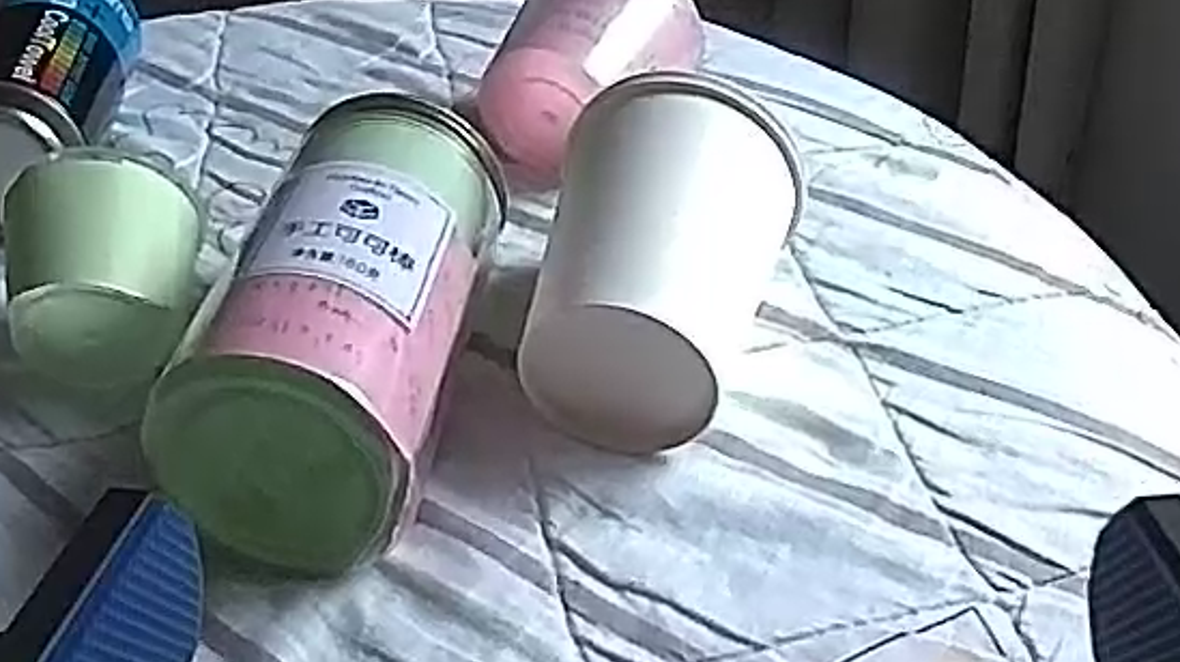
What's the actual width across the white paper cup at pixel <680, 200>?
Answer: 5.8 cm.
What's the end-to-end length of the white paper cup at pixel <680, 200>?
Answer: 10.7 cm.
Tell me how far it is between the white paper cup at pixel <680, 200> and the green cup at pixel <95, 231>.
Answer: 16.0 cm.
